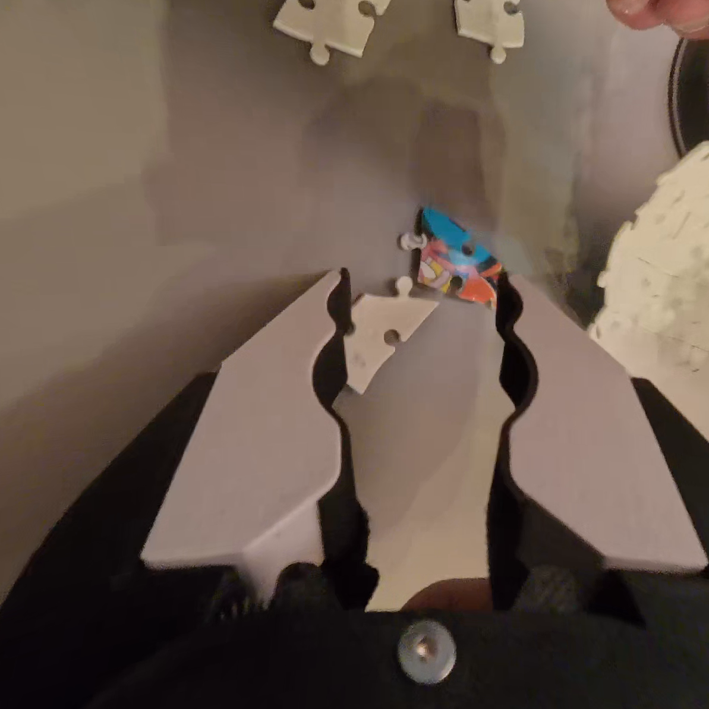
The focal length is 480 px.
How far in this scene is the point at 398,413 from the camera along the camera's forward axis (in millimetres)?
166

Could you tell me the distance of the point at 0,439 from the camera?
0.135 m

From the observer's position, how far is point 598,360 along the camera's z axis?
0.091 metres

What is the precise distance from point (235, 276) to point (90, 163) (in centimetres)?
4.4

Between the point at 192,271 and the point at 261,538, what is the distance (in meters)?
0.094

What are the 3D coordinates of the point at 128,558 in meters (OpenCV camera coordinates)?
(-0.028, 0.026, 0.069)

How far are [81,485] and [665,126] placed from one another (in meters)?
0.249

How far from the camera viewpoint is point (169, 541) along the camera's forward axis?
7.0 cm

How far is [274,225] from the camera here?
5.75 inches

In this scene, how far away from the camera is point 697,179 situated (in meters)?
0.138

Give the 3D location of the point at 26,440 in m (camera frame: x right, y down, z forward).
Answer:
(-0.080, 0.020, 0.137)

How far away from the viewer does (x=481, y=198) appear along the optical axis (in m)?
0.164

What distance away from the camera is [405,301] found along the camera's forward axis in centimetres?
16.1

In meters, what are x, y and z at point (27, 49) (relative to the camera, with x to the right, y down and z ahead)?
(-0.077, -0.075, 0.124)

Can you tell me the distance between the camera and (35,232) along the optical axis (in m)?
0.131
